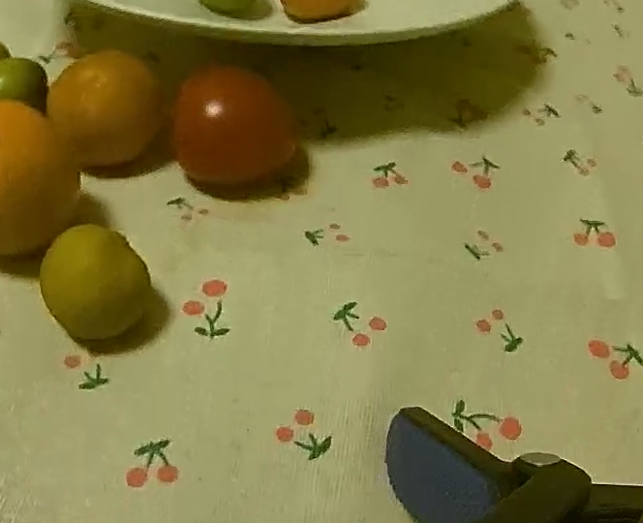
range to the surface at (x=513, y=223): 22 centimetres.
range to the surface at (x=7, y=107): 17 centimetres.
range to the surface at (x=126, y=158): 21 centimetres.
range to the surface at (x=372, y=462): 16 centimetres.
range to the surface at (x=526, y=222): 22 centimetres.
range to the surface at (x=378, y=241): 20 centimetres.
estimated 3D distance, the surface at (x=327, y=11) to the surface at (x=378, y=241): 12 centimetres.
camera depth of the surface at (x=327, y=11): 27 centimetres.
